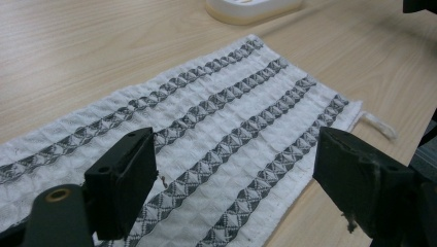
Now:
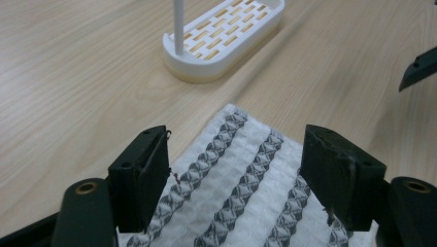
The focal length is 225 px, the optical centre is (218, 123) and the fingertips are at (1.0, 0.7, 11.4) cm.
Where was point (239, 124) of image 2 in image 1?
[256, 47]
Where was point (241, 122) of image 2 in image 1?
[258, 47]
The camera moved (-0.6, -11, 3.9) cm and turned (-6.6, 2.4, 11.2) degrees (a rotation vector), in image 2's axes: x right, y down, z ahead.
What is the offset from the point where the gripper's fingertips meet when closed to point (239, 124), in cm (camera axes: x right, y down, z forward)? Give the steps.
Match in image 1: (256, 47)
Lens distortion: small
With the camera's turn undone = (256, 47) rotated by (6.6, -2.4, -11.2) degrees = (229, 12)
Disparity in y = 12 - 124 = -112 px
Pixels from centre = 12 - 123 = -111 px
Depth = (focal length * move down - pixels from centre * move ahead) / disparity = (225 * (-11) - (-111) * 3.9) / (-112) = (-2475 - (-432.9)) / (-112) = -2042.1 / (-112) = 18.2 cm
Right of the camera = (x - centre x) * depth / focal length = (239 - 218) * 18.2 / 225 = 1.7 cm
Down from the camera = (y - centre y) * depth / focal length = (124 - 123) * 18.2 / 225 = 0.1 cm
From the fingertips = (right, down, depth) - fingertips = (1.7, 0.1, 18.2) - (1.0, 0.7, 11.4) = (0.7, -0.6, 6.8) cm
Between the fingers? no
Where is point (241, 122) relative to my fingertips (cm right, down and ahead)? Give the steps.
Match in image 1: (258, 47)
Lens distortion: small
With the camera's turn undone = (258, 47) rotated by (6.6, -2.4, -11.2) degrees = (231, 12)
Disparity in y = 12 - 122 = -110 px
Pixels from centre = 12 - 123 = -111 px
Depth = (focal length * move down - pixels from centre * move ahead) / disparity = (225 * (-11) - (-111) * 3.9) / (-110) = (-2475 - (-432.9)) / (-110) = -2042.1 / (-110) = 18.6 cm
Right of the camera = (x - centre x) * depth / focal length = (241 - 218) * 18.6 / 225 = 1.9 cm
Down from the camera = (y - centre y) * depth / focal length = (122 - 123) * 18.6 / 225 = -0.1 cm
From the fingertips = (right, down, depth) - fingertips = (1.9, -0.1, 18.6) - (1.0, 0.7, 11.4) = (0.9, -0.8, 7.2) cm
Between the fingers? no
